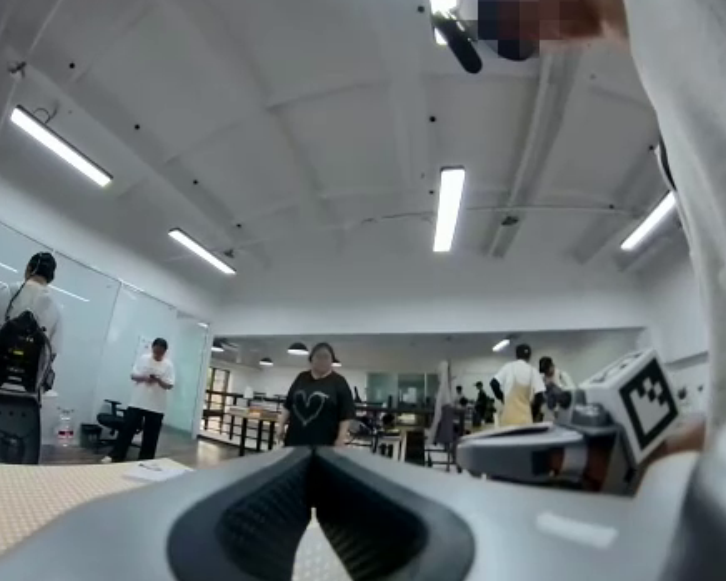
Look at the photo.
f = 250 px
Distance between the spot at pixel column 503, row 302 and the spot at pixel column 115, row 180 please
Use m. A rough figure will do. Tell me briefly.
Roughly 5.9 meters.
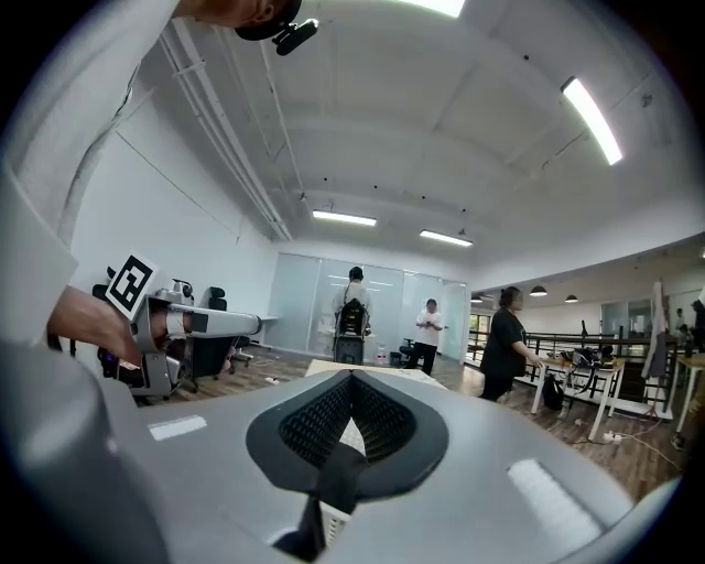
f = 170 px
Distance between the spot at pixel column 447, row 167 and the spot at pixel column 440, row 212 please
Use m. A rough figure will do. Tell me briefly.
Roughly 1.1 meters.
